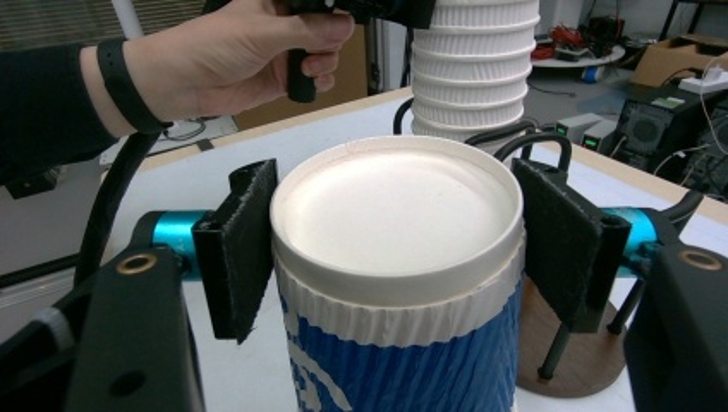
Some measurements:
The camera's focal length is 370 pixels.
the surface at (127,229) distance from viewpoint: 39.9 cm
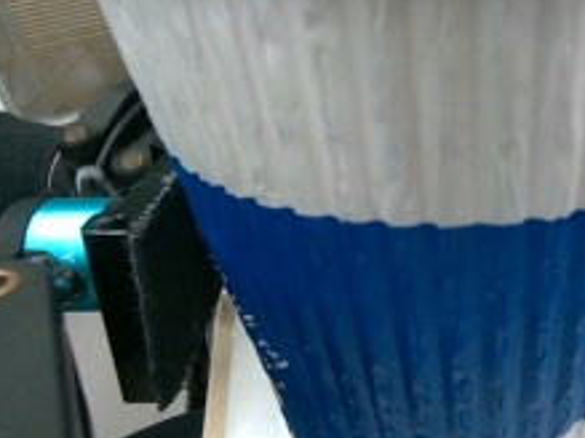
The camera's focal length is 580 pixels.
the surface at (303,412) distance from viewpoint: 8.8 cm
